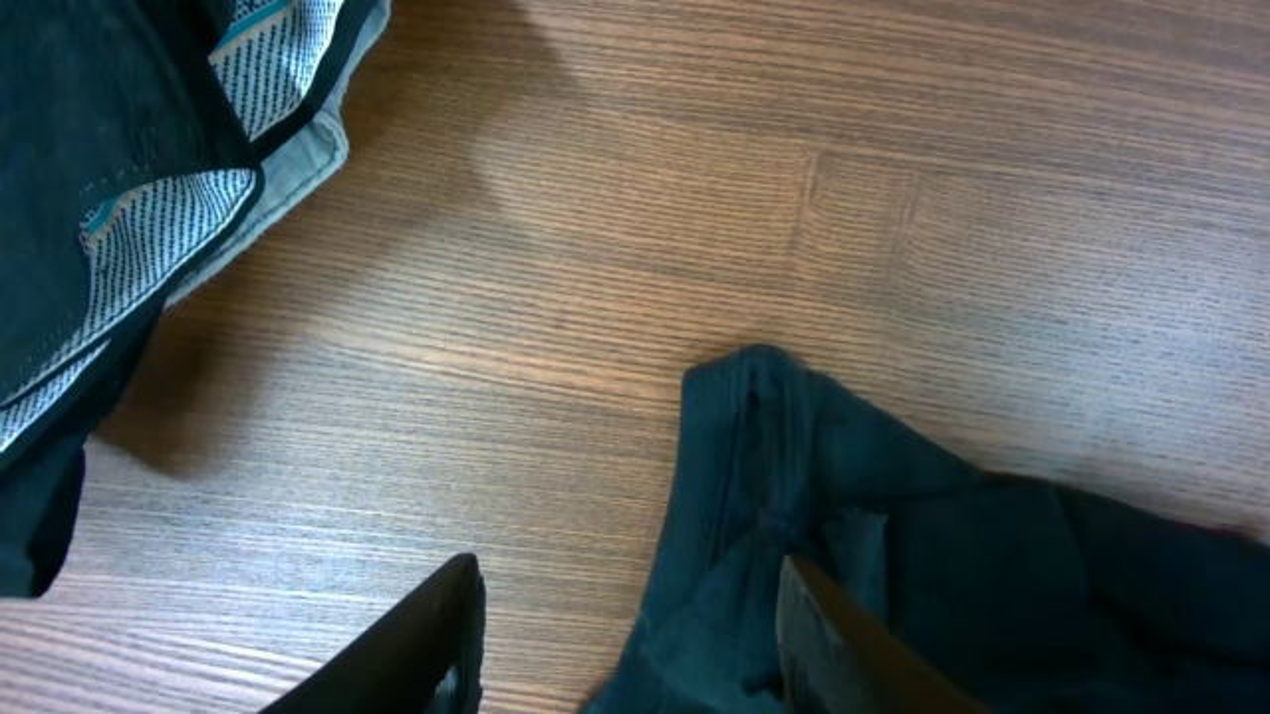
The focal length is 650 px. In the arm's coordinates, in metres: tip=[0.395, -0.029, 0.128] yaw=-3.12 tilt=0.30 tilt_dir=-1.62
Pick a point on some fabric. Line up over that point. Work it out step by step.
Fabric: pixel (1078, 605)
Spot straight below the gripper: (626, 392)
Offset right in the image ≈ 0.169 m
Offset up in the image ≈ -0.080 m
Image right, in the arm's axes = (cos(yaw), sin(yaw)) = (cos(-3.12), sin(-3.12)) = (-1.000, -0.022)
Image up, in the arm's axes = (-sin(yaw), cos(yaw)) = (0.022, -1.000)
Move = offset right × image right + offset up × image up = 0.169 × (-1.000, -0.022) + (-0.080) × (0.022, -1.000) = (-0.171, 0.076) m
New position = tip + move = (0.395, -0.029) + (-0.171, 0.076) = (0.224, 0.047) m
Distance to move = √((-0.171)² + 0.076²) = 0.187 m
Lined up to begin with (within 0.02 m)? 0.187 ≥ 0.02, so no
